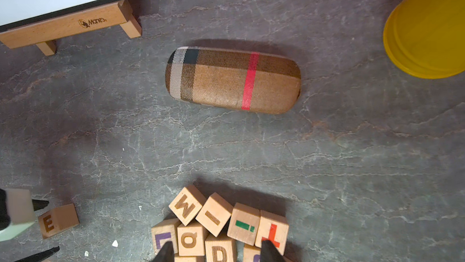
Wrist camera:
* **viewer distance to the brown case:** 21.4 centimeters
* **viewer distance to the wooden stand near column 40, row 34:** 25.9 centimeters
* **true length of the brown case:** 15.9 centimeters
